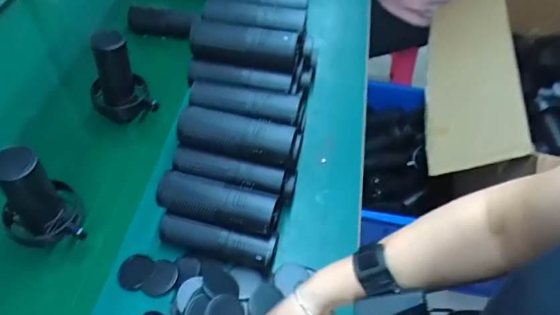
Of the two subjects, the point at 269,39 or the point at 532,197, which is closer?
the point at 532,197

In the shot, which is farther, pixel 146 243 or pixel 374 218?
pixel 374 218

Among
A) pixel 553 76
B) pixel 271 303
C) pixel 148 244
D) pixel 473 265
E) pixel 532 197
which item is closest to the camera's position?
pixel 532 197

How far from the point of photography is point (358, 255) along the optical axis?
0.459 meters

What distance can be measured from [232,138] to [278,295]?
220mm

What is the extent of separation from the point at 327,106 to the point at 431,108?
0.362 meters

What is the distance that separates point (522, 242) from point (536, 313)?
194mm

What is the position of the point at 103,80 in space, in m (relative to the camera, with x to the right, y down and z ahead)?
(-0.303, -0.132, 0.737)

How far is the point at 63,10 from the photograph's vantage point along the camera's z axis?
1.299 meters

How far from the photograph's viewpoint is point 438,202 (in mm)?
1355

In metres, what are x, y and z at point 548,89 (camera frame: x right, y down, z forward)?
(0.769, -0.195, 1.232)

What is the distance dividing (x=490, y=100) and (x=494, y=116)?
52 mm

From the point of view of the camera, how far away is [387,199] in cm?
132.1

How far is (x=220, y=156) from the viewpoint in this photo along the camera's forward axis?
2.008 ft

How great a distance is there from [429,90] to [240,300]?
70.3 cm

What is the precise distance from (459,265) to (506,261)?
41mm

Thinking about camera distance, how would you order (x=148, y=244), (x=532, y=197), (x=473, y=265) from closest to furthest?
(x=532, y=197) → (x=473, y=265) → (x=148, y=244)

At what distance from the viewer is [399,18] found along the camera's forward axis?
1595mm

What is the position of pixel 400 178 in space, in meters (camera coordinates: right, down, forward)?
(0.402, 0.070, 1.435)

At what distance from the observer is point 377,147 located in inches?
58.24

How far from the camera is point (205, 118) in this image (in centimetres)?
60.4

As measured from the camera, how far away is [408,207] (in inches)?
52.02

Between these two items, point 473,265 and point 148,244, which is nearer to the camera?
point 473,265
